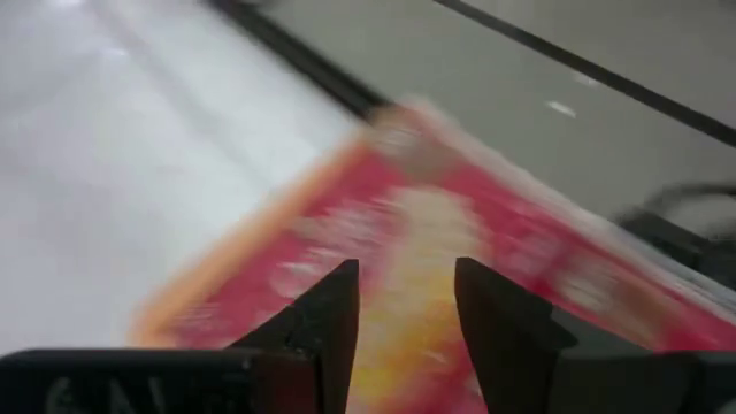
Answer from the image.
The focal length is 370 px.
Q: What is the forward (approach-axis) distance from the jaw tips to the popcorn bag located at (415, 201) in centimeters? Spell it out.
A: seven centimetres
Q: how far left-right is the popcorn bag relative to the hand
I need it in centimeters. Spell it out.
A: right by one centimetre
